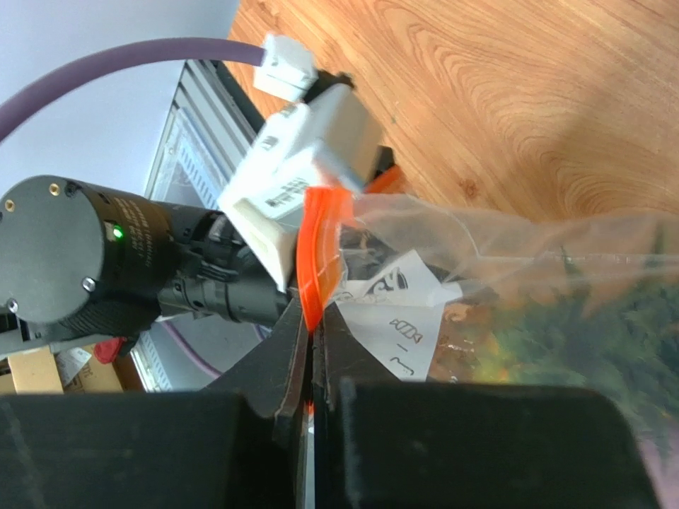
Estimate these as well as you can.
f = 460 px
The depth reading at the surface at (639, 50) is 25 cm.
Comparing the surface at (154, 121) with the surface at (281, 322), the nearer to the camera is the surface at (281, 322).
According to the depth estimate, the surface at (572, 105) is 28 cm from the camera.
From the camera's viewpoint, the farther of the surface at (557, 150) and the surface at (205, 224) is the surface at (557, 150).
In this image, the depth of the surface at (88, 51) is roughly 51 cm.
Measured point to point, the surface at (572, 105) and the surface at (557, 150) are 3 cm apart.
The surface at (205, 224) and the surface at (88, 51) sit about 42 cm from each other.
